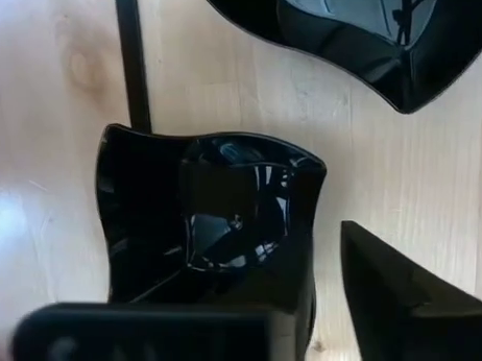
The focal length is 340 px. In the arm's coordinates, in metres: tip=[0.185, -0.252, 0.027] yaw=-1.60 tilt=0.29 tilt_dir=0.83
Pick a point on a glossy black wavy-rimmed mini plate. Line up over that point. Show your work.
Glossy black wavy-rimmed mini plate: at (404, 33)
Where the gripper would land: (325, 209)
Offset right in the picture: about 0.026 m
Offset up in the picture: about 0.063 m
Picture right, in the arm's axes = (cos(yaw), sin(yaw)) = (cos(-1.60), sin(-1.60)) = (-0.029, -1.000)
Picture up, in the arm's axes = (-sin(yaw), cos(yaw)) = (1.000, -0.029)
Move = offset right * picture right + offset up * picture up = 0.026 * (-0.029, -1.000) + 0.063 * (1.000, -0.029) = (0.062, -0.028) m
Goal = tip + move = (0.185, -0.252) + (0.062, -0.028) = (0.247, -0.280) m
Distance to move = sqrt(0.062^2 + (-0.028)^2) = 0.068 m
Lined up to begin with (within 0.02 m)? 0.068 >= 0.02, so no
